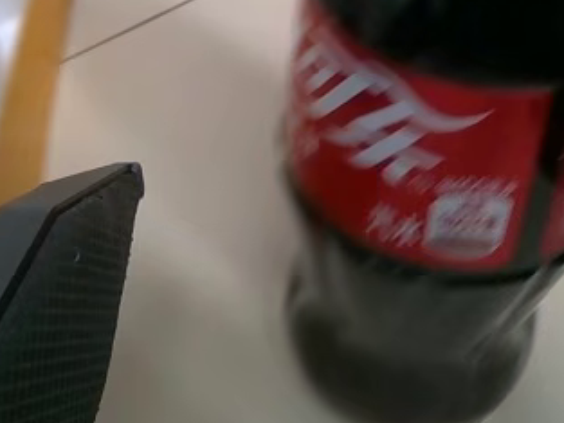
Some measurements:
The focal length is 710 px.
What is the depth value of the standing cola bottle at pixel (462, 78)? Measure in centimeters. 8.1 cm
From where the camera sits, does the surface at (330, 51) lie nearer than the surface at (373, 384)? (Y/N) Y
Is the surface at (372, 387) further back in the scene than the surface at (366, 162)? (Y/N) Y
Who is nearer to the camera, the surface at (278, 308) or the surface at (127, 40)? the surface at (278, 308)
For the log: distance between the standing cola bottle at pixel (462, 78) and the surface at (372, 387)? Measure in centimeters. 9.5 cm
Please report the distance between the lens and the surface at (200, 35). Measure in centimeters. 25.2 cm
